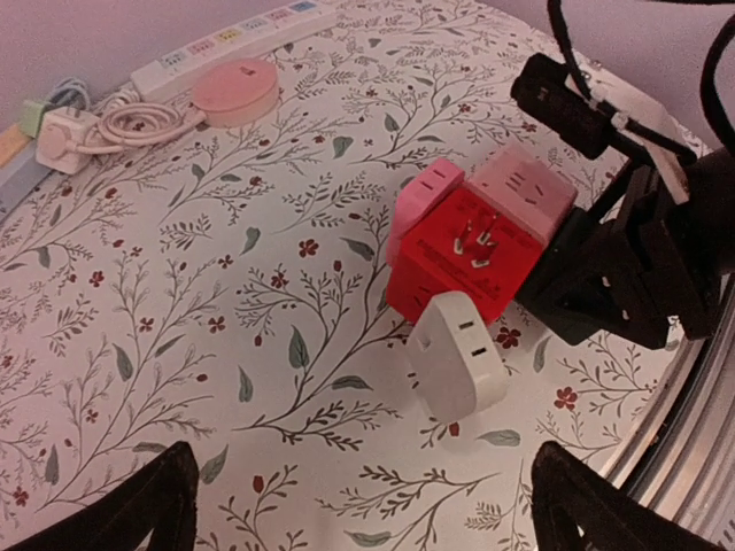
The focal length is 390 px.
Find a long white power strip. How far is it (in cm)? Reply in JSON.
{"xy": [167, 77], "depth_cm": 40.5}
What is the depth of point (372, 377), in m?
0.258
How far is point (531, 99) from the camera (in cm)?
15.7
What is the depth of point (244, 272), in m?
0.300
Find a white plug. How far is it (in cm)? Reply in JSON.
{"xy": [455, 361], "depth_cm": 16.0}
